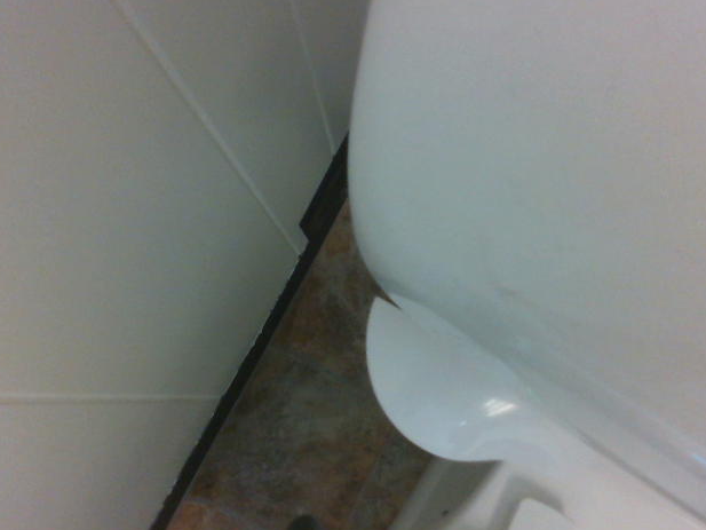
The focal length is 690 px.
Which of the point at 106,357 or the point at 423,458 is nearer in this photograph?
the point at 106,357

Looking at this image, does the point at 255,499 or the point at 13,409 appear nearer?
the point at 13,409

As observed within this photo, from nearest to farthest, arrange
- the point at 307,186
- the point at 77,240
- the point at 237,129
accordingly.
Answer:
the point at 77,240, the point at 237,129, the point at 307,186

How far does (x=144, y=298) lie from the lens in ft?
1.370

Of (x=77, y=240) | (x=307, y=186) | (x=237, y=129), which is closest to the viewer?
(x=77, y=240)

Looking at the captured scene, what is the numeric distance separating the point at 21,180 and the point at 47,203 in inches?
0.87

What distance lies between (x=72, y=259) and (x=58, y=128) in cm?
7.3

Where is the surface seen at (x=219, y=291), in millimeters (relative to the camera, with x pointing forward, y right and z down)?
(523, -101, 20)

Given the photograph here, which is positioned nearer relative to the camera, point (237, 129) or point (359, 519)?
point (237, 129)

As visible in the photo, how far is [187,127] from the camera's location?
14.62 inches

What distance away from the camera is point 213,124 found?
0.396m

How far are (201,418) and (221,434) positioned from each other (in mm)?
103

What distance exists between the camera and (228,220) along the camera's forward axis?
0.477 m

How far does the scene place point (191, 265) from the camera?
45.6cm

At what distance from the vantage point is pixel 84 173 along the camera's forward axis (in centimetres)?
31.0

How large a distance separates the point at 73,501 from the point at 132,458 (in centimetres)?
6.6

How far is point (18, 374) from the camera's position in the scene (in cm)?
33.5

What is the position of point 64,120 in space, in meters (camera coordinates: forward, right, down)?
(0.283, -0.117, -0.059)

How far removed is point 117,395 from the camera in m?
0.446

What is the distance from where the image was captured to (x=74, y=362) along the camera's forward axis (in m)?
0.377

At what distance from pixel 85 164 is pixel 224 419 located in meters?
0.453

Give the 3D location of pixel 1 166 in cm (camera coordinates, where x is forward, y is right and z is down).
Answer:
(26.4, -13.3, -3.7)

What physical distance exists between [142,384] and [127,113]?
22.0 centimetres
